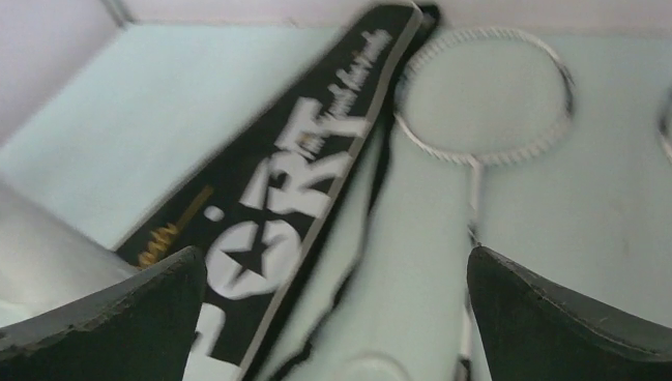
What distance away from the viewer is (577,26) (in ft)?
1.913

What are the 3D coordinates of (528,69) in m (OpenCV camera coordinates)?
(0.232, -0.145, 0.539)

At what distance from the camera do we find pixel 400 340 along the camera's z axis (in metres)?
0.368

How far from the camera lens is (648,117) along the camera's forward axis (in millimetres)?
458

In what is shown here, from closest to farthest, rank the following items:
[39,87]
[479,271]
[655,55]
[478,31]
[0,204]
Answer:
[479,271] → [0,204] → [655,55] → [478,31] → [39,87]

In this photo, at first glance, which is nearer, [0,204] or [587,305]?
[587,305]

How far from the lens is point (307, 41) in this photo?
68.7 centimetres

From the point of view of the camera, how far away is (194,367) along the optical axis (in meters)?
0.371

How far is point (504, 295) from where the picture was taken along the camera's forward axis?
4.52 inches

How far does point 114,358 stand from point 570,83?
54.4 cm

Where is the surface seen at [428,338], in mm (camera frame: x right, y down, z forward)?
(76, 122, 363)

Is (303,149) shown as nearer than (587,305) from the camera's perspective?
No

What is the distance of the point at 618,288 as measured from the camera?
35.5cm

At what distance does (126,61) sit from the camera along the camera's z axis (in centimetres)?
77.6

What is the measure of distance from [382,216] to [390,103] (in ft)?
0.541

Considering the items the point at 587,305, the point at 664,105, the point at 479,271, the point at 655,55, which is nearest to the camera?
the point at 587,305

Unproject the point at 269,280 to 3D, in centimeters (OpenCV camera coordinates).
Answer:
(-6.2, 8.4, 41.4)

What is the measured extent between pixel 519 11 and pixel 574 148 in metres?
0.252

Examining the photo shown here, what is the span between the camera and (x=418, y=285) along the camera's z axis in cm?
39.4

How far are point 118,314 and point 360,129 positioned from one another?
1.443 ft

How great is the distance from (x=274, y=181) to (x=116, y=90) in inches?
15.51

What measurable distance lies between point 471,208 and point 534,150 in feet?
0.318

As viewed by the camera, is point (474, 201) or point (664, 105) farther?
point (664, 105)
